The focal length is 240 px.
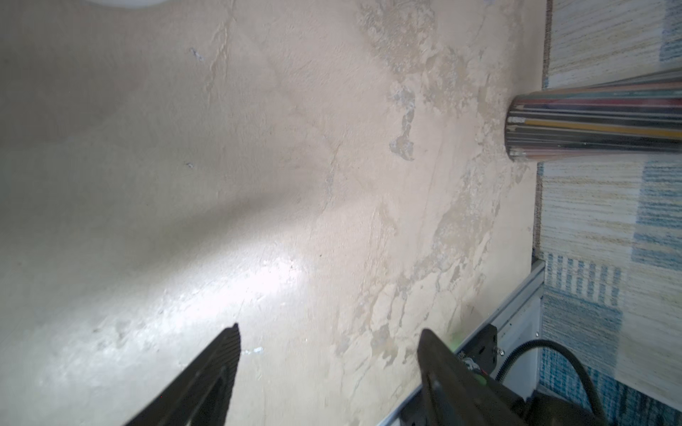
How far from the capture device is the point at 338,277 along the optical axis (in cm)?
18.8

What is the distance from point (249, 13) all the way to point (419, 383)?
13.71 inches

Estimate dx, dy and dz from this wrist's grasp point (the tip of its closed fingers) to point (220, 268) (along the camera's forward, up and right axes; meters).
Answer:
(0.044, 0.016, -0.064)

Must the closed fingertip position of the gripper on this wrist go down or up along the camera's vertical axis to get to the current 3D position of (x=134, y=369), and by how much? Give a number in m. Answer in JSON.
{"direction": "down", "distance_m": 0.028}

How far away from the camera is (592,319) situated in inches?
17.02

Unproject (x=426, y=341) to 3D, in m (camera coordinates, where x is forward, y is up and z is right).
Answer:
(0.089, -0.047, 0.036)

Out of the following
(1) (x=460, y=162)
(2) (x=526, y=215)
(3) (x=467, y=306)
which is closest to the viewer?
(1) (x=460, y=162)

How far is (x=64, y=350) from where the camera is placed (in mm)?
108

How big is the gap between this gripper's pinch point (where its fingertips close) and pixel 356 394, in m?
0.162

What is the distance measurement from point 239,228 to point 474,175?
10.60 inches

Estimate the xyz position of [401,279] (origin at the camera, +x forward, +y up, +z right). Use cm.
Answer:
(23.1, -6.6, 6.9)

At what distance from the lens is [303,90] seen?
0.155m

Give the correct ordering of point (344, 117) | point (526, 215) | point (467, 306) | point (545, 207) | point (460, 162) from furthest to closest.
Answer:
point (545, 207), point (526, 215), point (467, 306), point (460, 162), point (344, 117)

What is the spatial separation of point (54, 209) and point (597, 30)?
62.5 centimetres

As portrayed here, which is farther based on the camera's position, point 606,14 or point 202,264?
point 606,14

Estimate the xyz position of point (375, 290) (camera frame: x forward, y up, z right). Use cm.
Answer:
(21.2, -7.0, 4.0)

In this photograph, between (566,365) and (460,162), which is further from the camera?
(566,365)

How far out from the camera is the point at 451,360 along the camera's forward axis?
74 mm

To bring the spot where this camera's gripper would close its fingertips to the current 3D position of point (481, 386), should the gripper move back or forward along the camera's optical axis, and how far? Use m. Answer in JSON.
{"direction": "back", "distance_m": 0.030}

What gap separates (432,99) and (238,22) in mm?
175

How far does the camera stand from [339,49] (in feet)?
0.544

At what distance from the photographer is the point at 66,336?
108 millimetres

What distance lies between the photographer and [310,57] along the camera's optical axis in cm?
15.5

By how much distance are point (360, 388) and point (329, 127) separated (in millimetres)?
213

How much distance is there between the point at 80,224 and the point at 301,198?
108mm

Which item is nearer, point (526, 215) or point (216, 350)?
point (216, 350)

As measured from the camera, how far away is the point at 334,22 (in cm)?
16.1
